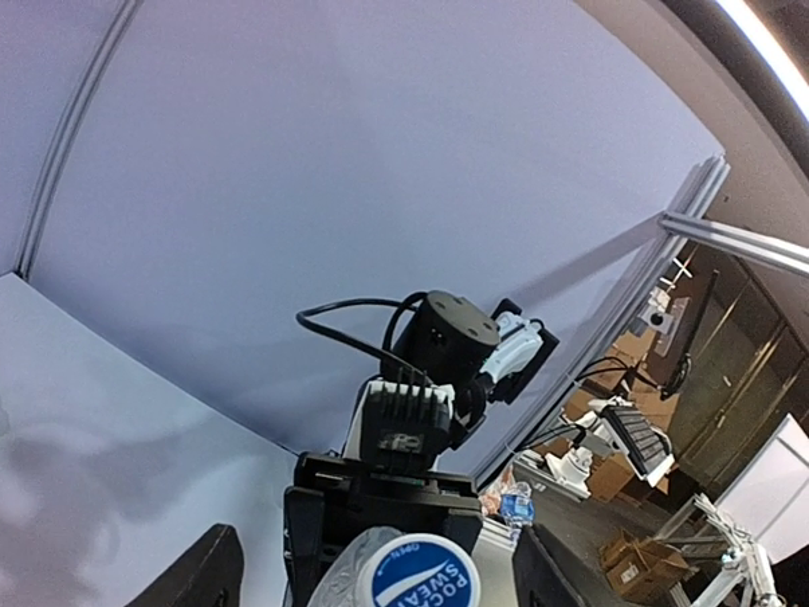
Input: In the gripper's own frame, what's the up/down move from the current aim to the bottle located at column 396, row 590?
Output: 8 mm down
Input: In the left-right direction, how far is the bottle located at column 396, row 590 from the fingers?
Output: 4 mm right
